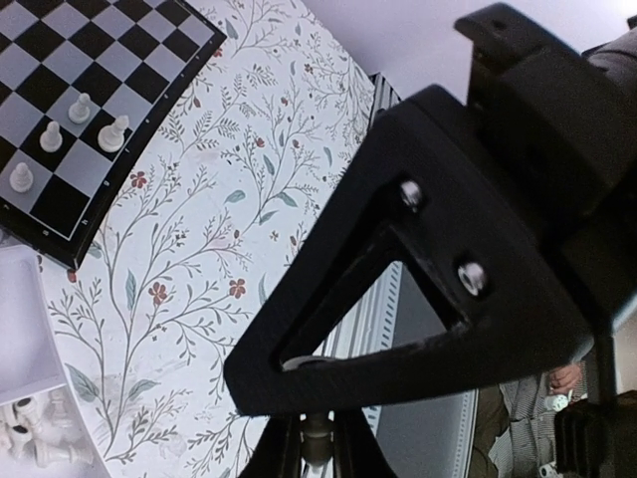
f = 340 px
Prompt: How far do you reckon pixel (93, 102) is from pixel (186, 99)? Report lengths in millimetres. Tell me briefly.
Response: Going straight from pixel (93, 102) to pixel (186, 99) covers 99 mm.

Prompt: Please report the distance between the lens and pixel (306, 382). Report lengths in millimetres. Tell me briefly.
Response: Measured from the camera, pixel (306, 382) is 70 mm away.

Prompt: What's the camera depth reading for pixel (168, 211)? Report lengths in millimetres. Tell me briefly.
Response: Seen from the camera, pixel (168, 211) lies at a depth of 252 mm.

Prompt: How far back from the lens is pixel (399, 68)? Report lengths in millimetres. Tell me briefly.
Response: In this image, the depth of pixel (399, 68) is roughly 625 mm.

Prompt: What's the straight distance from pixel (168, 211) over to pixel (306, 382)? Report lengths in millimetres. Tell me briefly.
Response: From pixel (168, 211) to pixel (306, 382) it is 221 mm.

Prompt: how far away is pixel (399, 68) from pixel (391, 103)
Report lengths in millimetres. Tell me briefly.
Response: Between pixel (391, 103) and pixel (399, 68), the distance is 79 mm.

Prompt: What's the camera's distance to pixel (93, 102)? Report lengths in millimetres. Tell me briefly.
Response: Pixel (93, 102) lies at roughly 199 mm from the camera.

